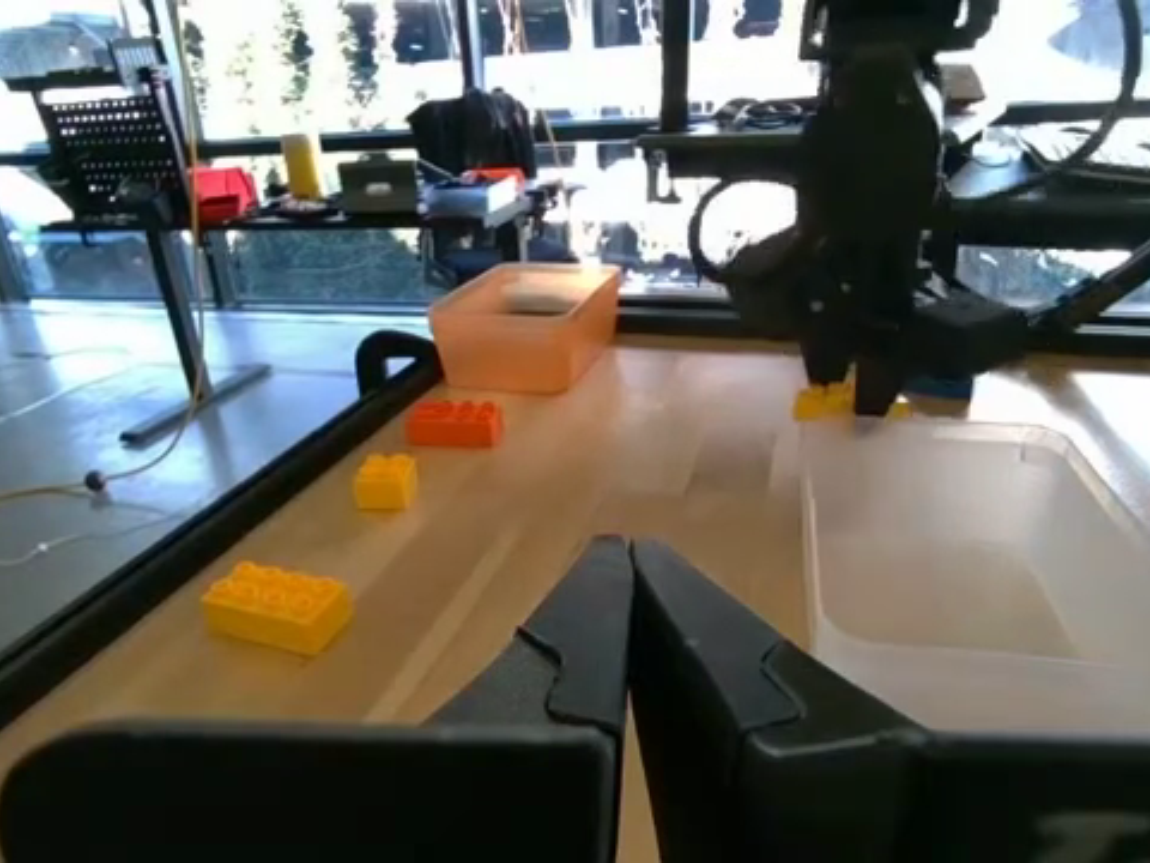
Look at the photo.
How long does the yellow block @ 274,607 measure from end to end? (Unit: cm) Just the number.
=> 7.0
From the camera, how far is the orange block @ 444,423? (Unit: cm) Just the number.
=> 56.4
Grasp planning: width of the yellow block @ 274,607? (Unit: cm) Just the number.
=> 3.6
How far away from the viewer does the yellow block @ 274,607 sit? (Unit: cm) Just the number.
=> 36.2
